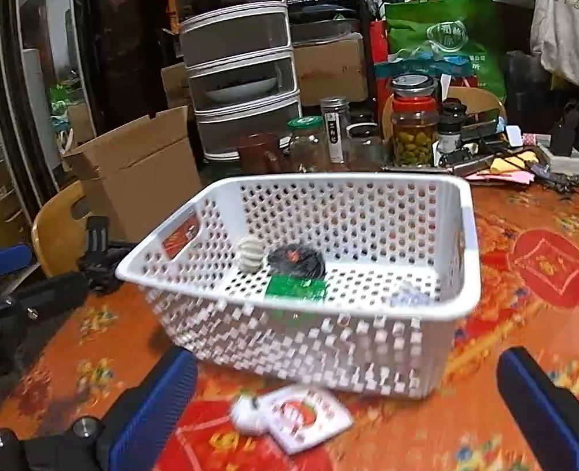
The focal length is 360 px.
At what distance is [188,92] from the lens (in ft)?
3.871

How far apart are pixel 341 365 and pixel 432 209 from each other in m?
0.204

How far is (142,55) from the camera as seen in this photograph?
1.151 meters

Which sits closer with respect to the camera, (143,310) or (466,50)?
(143,310)

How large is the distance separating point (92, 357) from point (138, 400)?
0.394 m

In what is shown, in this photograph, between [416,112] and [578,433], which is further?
[416,112]

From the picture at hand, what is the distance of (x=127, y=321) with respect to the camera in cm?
44.2

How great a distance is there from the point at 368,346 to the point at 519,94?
114.1cm

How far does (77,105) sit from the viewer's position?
4.763 feet

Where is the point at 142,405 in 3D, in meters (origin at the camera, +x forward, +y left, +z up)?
(0.081, 0.041, -0.044)

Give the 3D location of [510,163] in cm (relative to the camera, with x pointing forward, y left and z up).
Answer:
(56.0, -40.6, 13.9)

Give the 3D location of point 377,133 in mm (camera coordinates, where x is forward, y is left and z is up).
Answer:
(615, -157, 187)

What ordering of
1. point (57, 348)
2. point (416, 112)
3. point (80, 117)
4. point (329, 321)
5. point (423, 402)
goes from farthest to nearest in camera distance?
point (80, 117)
point (416, 112)
point (57, 348)
point (423, 402)
point (329, 321)

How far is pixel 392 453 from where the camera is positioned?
0.765 feet

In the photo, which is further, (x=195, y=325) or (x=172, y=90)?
(x=172, y=90)

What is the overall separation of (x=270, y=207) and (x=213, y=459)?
29.9 cm

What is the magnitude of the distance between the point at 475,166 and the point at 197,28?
1.988ft

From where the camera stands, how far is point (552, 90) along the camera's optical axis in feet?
2.853

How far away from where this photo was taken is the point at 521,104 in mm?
947

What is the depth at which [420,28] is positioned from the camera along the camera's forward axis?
0.963m

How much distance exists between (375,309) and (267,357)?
4.72 inches

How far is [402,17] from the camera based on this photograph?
996 mm

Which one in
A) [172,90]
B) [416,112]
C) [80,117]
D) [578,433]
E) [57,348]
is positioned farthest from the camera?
[80,117]
